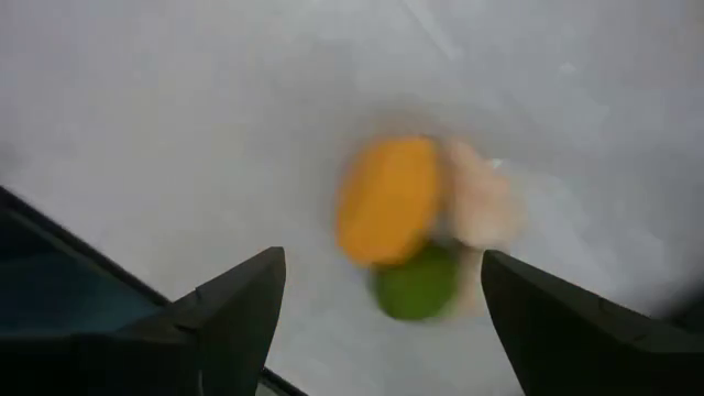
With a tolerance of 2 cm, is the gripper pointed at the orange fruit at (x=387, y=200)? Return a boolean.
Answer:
true
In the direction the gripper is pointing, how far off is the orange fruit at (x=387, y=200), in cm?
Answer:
6.2 cm
